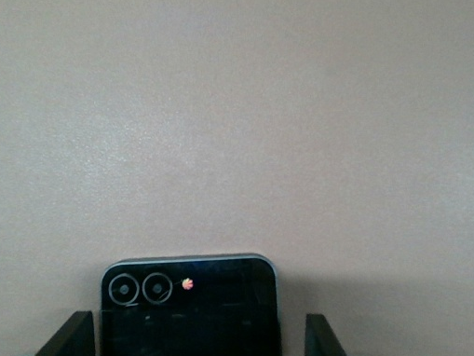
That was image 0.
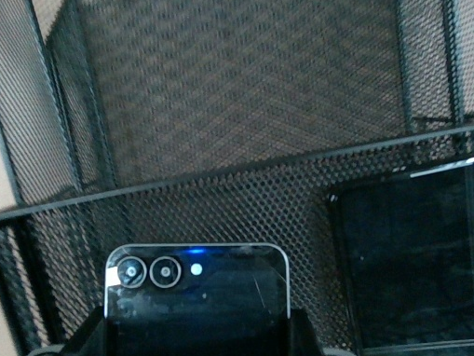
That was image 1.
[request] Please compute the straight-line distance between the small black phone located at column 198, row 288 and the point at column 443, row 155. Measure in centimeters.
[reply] roughly 11.7 cm
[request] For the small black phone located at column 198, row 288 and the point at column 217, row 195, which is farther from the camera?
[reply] Farther: the point at column 217, row 195
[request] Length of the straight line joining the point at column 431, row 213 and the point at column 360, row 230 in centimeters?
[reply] My estimate is 3.1 cm.
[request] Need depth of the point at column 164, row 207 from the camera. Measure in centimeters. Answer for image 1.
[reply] It's about 28.5 cm away.
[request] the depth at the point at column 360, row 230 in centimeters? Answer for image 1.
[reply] Roughly 15.6 cm from the viewpoint.
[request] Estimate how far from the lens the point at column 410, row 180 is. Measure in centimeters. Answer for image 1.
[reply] 15.4 cm from the camera.
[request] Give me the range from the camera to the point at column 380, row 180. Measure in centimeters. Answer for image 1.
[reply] Around 15.4 cm.
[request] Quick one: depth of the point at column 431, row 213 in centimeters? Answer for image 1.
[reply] Roughly 15.6 cm.
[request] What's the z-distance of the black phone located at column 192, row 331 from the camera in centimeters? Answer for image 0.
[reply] Roughly 14.7 cm from the viewpoint.
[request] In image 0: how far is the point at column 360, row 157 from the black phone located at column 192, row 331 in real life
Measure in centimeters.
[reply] Just about 11.0 cm.
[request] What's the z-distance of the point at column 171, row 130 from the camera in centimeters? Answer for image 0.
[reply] Estimated at 16.9 cm.
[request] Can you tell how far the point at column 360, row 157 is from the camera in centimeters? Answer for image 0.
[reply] The point at column 360, row 157 sits about 17.2 cm away.
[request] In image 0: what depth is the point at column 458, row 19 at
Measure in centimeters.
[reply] 18.6 cm or so.
